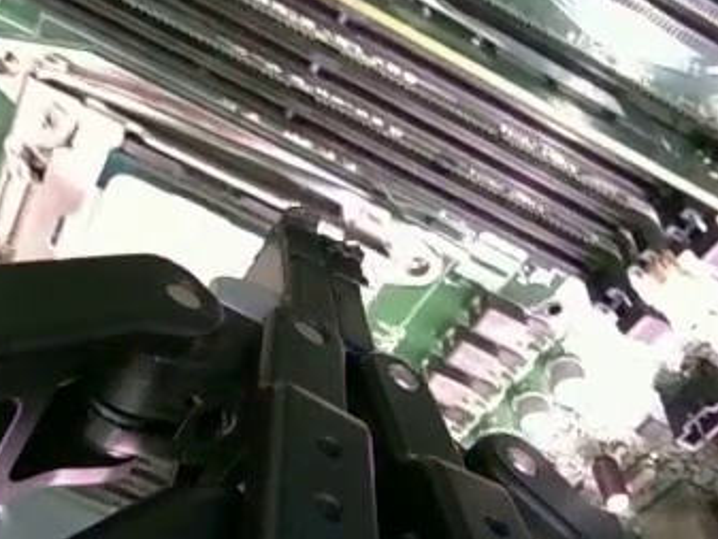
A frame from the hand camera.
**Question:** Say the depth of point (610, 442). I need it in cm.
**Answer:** 21.3

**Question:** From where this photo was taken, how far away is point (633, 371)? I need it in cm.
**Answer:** 20.1

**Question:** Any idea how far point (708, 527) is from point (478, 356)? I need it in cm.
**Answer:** 7.2

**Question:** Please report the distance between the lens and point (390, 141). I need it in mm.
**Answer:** 170

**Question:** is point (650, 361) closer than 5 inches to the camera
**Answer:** No.

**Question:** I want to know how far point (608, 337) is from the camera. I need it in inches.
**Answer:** 7.7

